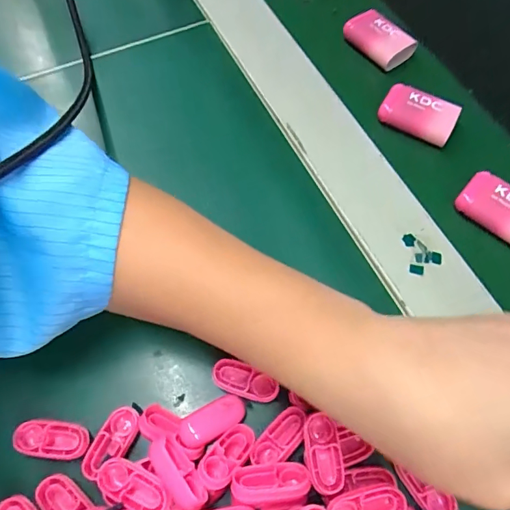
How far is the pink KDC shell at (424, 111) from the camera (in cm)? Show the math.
Edges: (384, 99), (454, 129)
True span ≈ 5.4 cm
Span in pixels = √((454 − 384)² + (129 − 99)²) = 76 px
Focal length ≈ 440 px
Distance = focal length × true span / span in pixels = 440 × 5.4 / 76 = 31.3 cm
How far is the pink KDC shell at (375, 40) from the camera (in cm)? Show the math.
Edges: (352, 17), (406, 60)
True span ≈ 5.3 cm
Span in pixels = √((406 − 352)² + (60 − 17)²) = 69 px
Distance = focal length × true span / span in pixels = 440 × 5.3 / 69 = 33.8 cm
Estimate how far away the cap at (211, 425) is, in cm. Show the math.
Edges: (180, 440), (243, 402)
True span ≈ 3.5 cm
Span in pixels = √((243 − 180)² + (440 − 402)²) = 74 px
Distance = focal length × true span / span in pixels = 440 × 3.5 / 74 = 20.8 cm
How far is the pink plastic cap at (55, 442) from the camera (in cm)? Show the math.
Edges: (12, 436), (89, 443)
True span ≈ 3.7 cm
Span in pixels = √((89 − 12)² + (443 − 436)²) = 77 px
Distance = focal length × true span / span in pixels = 440 × 3.7 / 77 = 21.1 cm
